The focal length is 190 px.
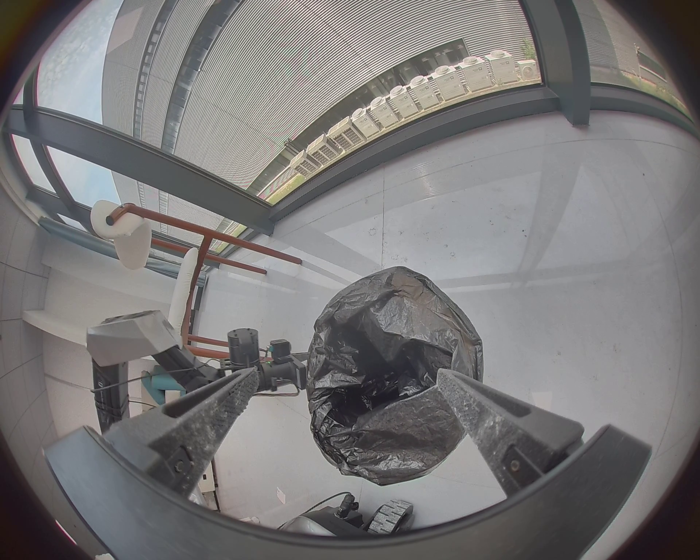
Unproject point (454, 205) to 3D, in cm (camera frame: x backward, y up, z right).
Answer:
(-42.7, 19.3, 26.9)

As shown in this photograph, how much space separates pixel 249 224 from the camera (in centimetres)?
100.0

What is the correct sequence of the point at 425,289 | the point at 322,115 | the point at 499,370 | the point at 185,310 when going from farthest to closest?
the point at 322,115 → the point at 185,310 → the point at 499,370 → the point at 425,289

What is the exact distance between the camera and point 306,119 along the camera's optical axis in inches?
21.74

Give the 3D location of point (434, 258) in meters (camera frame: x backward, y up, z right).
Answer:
(-0.436, 0.055, 0.207)

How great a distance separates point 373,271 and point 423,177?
324mm

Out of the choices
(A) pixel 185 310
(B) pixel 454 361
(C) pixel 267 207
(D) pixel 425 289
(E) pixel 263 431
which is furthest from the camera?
(C) pixel 267 207

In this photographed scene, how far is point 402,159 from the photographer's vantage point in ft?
1.880

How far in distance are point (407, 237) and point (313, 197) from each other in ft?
1.854

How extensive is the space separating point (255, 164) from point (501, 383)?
3.847 ft

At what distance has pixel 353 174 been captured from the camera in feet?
2.282

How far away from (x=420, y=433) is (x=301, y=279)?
696 millimetres

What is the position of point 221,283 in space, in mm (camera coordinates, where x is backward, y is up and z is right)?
(-1708, -30, -1303)

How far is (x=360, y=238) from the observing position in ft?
2.006

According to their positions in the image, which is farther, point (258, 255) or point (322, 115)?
point (258, 255)

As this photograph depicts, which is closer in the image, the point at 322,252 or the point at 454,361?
the point at 454,361

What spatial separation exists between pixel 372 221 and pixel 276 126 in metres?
0.539

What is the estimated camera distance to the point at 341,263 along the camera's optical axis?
642 mm

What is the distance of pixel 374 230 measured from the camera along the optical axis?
22.91 inches

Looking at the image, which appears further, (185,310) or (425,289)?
(185,310)

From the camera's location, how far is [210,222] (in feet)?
3.792

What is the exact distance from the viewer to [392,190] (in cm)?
57.3

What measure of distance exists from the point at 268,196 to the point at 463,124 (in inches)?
39.55
